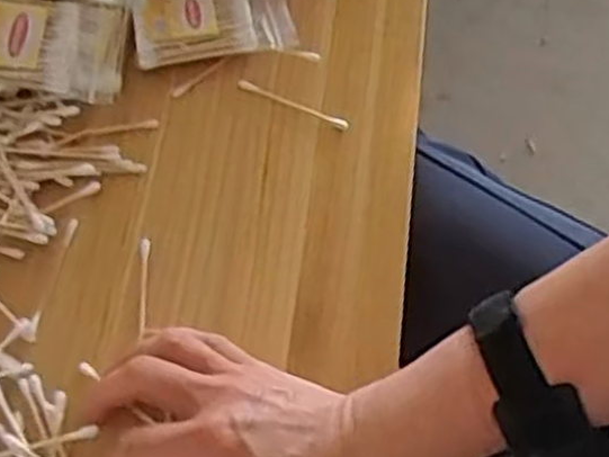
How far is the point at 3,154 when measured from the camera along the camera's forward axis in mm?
502

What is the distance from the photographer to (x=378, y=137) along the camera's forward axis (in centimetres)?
54.2

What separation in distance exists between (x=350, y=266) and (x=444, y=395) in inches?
5.42

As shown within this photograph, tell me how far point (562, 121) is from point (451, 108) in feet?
0.47

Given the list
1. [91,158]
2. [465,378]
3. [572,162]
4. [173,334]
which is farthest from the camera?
[572,162]

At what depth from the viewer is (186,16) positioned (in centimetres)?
54.1

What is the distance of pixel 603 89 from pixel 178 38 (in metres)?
0.77

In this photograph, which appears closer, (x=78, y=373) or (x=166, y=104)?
(x=78, y=373)

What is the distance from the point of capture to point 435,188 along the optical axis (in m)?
0.54

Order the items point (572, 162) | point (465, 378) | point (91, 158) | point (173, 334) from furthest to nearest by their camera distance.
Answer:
point (572, 162) → point (91, 158) → point (173, 334) → point (465, 378)

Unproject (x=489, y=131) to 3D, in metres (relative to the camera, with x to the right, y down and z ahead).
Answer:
(0.235, -0.124, 1.124)

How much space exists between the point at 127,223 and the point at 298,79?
0.14m

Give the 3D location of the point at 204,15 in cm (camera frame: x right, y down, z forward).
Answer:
(-6.2, -13.2, 54.8)

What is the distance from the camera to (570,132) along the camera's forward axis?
1127mm

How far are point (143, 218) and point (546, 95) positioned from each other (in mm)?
777

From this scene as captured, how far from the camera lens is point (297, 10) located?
0.56 m

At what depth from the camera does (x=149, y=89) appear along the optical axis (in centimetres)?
53.5

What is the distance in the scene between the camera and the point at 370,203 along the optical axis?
0.53 metres

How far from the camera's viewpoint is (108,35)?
0.53 meters

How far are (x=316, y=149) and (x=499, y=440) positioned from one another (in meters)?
0.22

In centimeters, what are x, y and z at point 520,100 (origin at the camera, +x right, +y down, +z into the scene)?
(27.9, -16.5, 114.0)

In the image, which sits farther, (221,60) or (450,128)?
(450,128)

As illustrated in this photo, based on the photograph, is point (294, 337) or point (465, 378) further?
point (294, 337)
